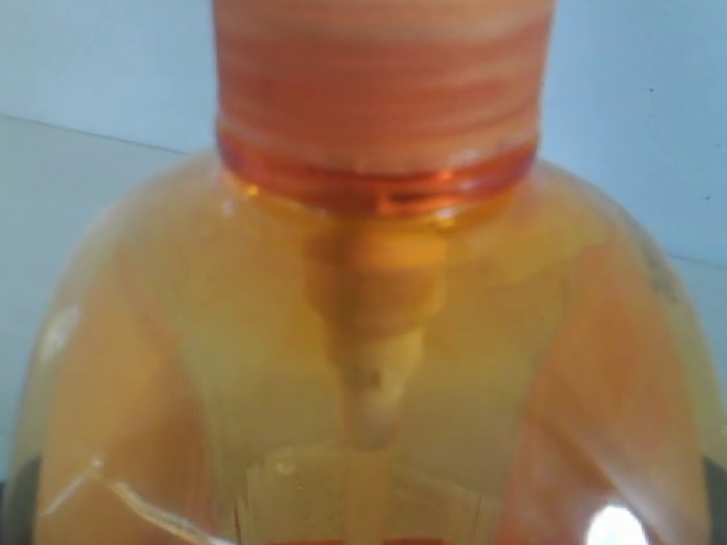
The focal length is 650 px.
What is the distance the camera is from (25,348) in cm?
38.3

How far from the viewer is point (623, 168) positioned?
16.86 inches

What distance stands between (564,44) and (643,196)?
11.3cm

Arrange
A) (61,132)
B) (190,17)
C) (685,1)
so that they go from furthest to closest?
(61,132) → (190,17) → (685,1)

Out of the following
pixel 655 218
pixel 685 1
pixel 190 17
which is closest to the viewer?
pixel 685 1

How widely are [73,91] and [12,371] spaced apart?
359 mm

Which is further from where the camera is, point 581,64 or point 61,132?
point 61,132

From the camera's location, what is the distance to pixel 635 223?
1.455 feet

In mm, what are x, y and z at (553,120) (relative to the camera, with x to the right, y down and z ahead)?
(127, -102, 433)

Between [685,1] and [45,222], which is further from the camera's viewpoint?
[45,222]

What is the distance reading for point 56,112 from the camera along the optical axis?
659 millimetres

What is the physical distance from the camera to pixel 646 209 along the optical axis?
1.428 ft

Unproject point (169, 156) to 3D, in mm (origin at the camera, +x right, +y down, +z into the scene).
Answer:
(-180, -108, 606)

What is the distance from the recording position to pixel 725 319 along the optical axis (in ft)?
1.301

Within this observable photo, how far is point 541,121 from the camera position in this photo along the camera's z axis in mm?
449

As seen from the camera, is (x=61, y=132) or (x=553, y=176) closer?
(x=553, y=176)

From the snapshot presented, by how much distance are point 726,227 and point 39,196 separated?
1.705 feet

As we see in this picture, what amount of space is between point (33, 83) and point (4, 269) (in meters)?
0.281

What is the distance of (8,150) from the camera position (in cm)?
63.7

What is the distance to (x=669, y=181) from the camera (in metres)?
0.419

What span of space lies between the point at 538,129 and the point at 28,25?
482 mm

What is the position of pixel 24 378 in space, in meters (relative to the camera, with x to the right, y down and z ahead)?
(-0.183, 0.057, 0.362)

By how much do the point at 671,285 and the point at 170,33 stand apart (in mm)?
424
